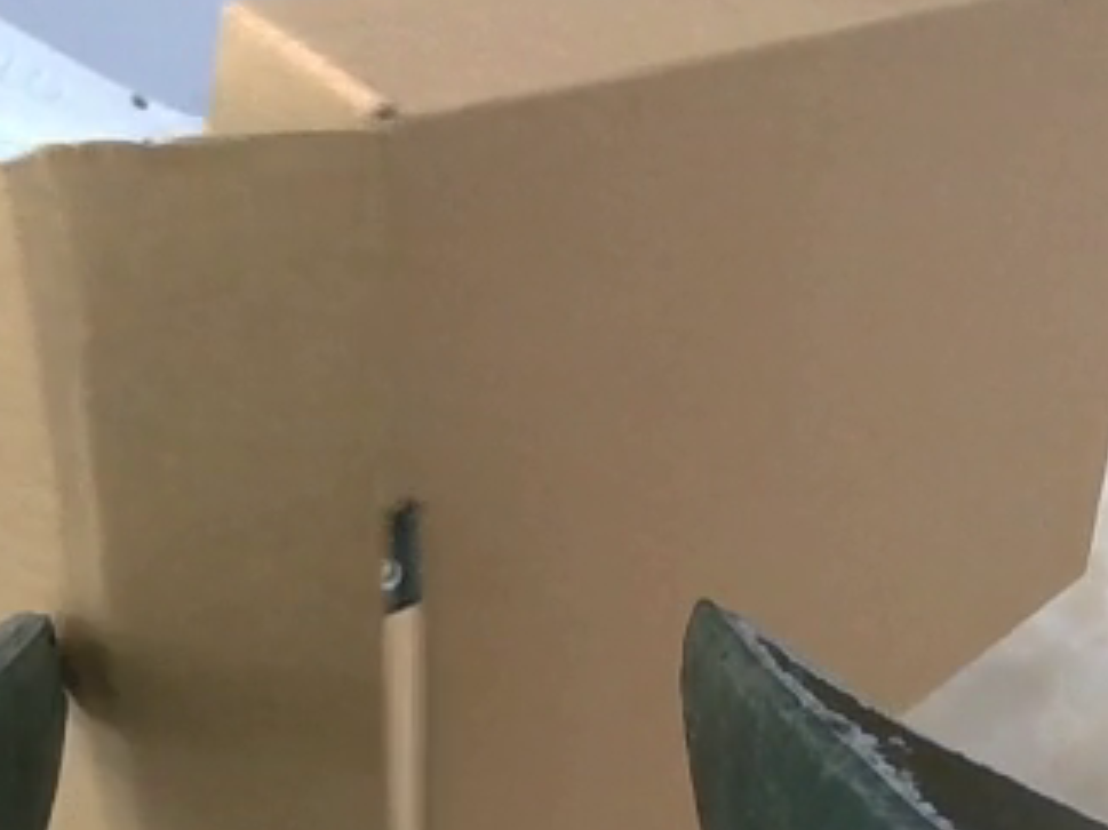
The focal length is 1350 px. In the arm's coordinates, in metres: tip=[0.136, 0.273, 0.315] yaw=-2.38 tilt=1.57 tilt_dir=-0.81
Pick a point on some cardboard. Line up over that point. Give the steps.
Cardboard: at (701, 276)
Going straight down, the gripper lands at: (374, 639)
Gap right in the image ≈ 0.043 m
Gap up in the image ≈ 0.035 m
Image right, in the arm's axes = (cos(yaw), sin(yaw)) = (cos(-2.38), sin(-2.38)) = (-0.724, -0.690)
Image up, in the arm's axes = (-sin(yaw), cos(yaw)) = (0.690, -0.724)
Move = gap right × image right + gap up × image up = 0.043 × (-0.724, -0.690) + 0.035 × (0.690, -0.724) = (-0.007, -0.055) m
Target = tip + move = (0.136, 0.273) + (-0.007, -0.055) = (0.129, 0.218) m
Length of the move = √((-0.007)² + (-0.055)²) = 0.055 m
Already lined up (within 0.02 m)? 0.055 ≥ 0.02, so no
